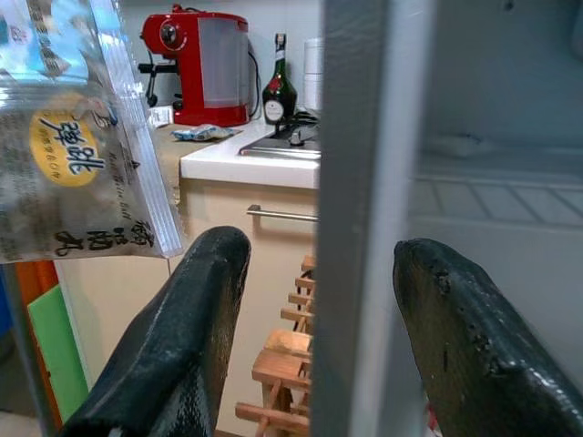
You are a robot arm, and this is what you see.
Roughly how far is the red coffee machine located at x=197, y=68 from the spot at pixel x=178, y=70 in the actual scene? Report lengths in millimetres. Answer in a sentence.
As the crow flies, the red coffee machine located at x=197, y=68 to the spot at pixel x=178, y=70 is 49 millimetres.
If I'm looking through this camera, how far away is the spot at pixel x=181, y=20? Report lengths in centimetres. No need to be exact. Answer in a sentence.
From the lens, the spot at pixel x=181, y=20 is about 80 centimetres away.
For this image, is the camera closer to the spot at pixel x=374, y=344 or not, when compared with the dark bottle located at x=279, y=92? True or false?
true
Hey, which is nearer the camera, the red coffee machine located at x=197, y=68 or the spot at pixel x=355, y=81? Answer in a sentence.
Looking at the red coffee machine located at x=197, y=68 and the spot at pixel x=355, y=81, the camera sits closer to the spot at pixel x=355, y=81.
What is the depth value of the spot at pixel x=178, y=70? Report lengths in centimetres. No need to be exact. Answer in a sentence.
The range from the camera to the spot at pixel x=178, y=70 is 87 centimetres.
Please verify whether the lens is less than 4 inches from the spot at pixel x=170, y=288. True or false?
true
